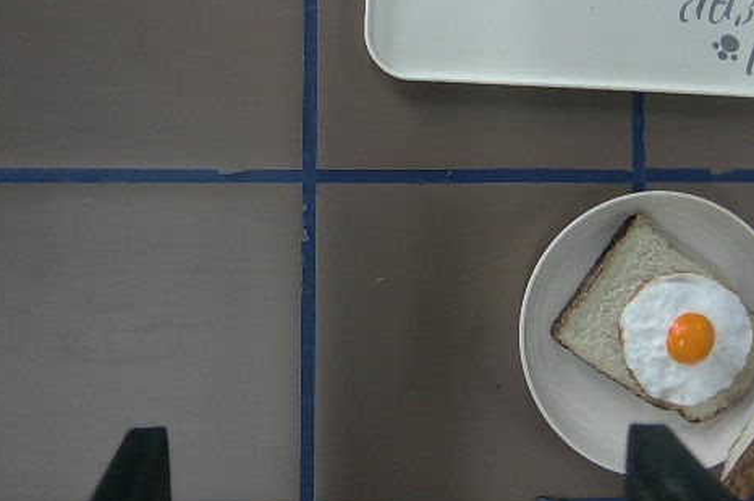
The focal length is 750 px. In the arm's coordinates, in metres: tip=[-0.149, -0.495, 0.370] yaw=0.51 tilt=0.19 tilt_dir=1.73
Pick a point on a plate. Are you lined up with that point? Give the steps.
Plate: at (589, 409)
Spot straight below the gripper: (321, 292)
Gap right in the image ≈ 0.189 m
Gap up in the image ≈ -0.086 m
Image right, in the arm's axes = (cos(yaw), sin(yaw)) = (cos(0.51), sin(0.51)) = (0.873, 0.488)
Image up, in the arm's axes = (-sin(yaw), cos(yaw)) = (-0.488, 0.873)
Move = gap right * image right + gap up * image up = 0.189 * (0.873, 0.488) + (-0.086) * (-0.488, 0.873) = (0.207, 0.017) m
Goal = tip + move = (-0.149, -0.495) + (0.207, 0.017) = (0.058, -0.478) m
Length of the move = sqrt(0.207^2 + 0.017^2) = 0.208 m
Lined up (within 0.02 m)? 0.208 >= 0.02, so no
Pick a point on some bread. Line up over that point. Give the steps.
Bread: at (639, 254)
Spot straight below the gripper: (321, 292)
Gap right in the image ≈ 0.222 m
Gap up in the image ≈ 0.024 m
Image right, in the arm's axes = (cos(yaw), sin(yaw)) = (cos(0.51), sin(0.51)) = (0.873, 0.488)
Image up, in the arm's axes = (-sin(yaw), cos(yaw)) = (-0.488, 0.873)
Move = gap right * image right + gap up * image up = 0.222 * (0.873, 0.488) + 0.024 * (-0.488, 0.873) = (0.182, 0.129) m
Goal = tip + move = (-0.149, -0.495) + (0.182, 0.129) = (0.033, -0.366) m
Length of the move = sqrt(0.182^2 + 0.129^2) = 0.223 m
Lined up before the move (within 0.02 m)? 0.223 >= 0.02, so no
